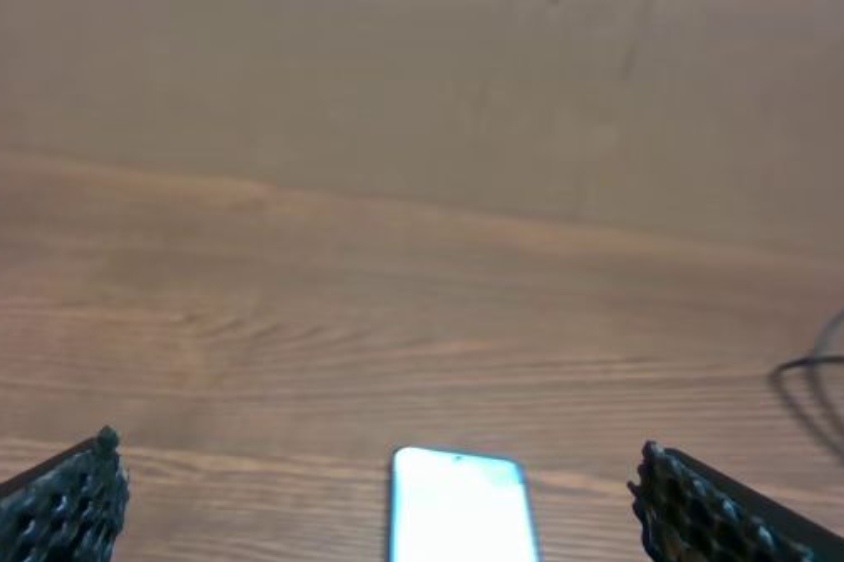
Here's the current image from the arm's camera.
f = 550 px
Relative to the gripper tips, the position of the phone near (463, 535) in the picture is lower.
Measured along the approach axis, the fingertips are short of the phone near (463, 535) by 4.9 inches.
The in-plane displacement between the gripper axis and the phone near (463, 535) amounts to 1.6 inches to the right and 6.8 inches down.
